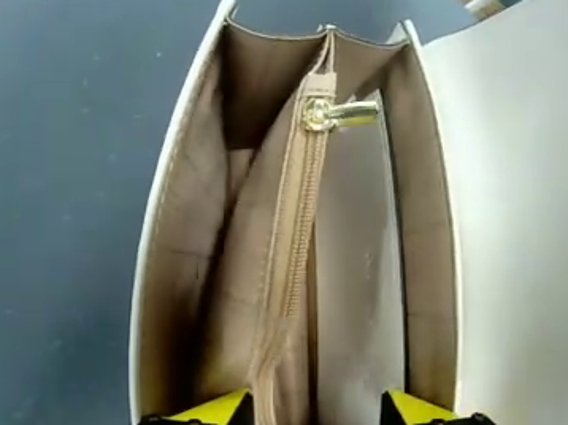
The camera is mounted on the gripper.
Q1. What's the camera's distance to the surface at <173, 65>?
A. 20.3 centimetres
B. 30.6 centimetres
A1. A

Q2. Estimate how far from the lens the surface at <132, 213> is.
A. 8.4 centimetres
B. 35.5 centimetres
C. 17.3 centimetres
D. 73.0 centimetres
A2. C

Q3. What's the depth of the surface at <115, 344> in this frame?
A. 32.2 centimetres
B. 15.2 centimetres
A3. B

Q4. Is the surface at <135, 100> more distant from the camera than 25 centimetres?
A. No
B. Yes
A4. A

